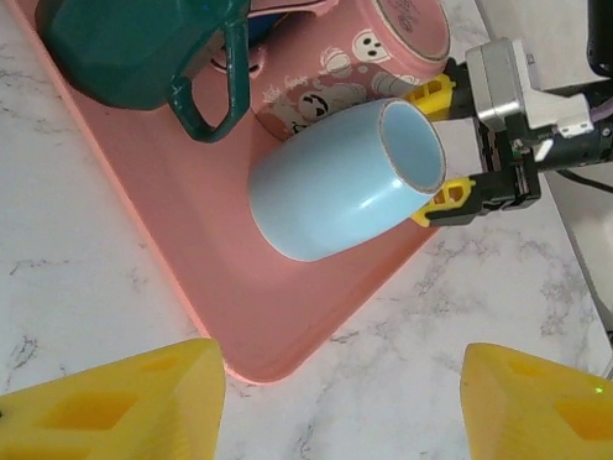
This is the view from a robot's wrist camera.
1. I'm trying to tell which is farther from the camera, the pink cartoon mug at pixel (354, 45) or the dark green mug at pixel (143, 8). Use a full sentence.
Measured from the camera, the farther of the pink cartoon mug at pixel (354, 45) and the dark green mug at pixel (143, 8) is the pink cartoon mug.
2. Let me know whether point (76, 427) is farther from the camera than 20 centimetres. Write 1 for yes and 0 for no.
0
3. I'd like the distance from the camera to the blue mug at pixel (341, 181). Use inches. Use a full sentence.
From the lens, the blue mug at pixel (341, 181) is about 10.4 inches away.
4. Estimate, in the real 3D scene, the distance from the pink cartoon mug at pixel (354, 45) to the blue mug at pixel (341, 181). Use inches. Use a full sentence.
distance from the pink cartoon mug at pixel (354, 45) to the blue mug at pixel (341, 181) is roughly 2.9 inches
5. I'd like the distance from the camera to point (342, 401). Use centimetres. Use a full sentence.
Relative to the camera, point (342, 401) sits at a depth of 31.8 centimetres.
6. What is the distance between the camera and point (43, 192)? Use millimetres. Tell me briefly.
The z-distance from the camera to point (43, 192) is 239 millimetres.
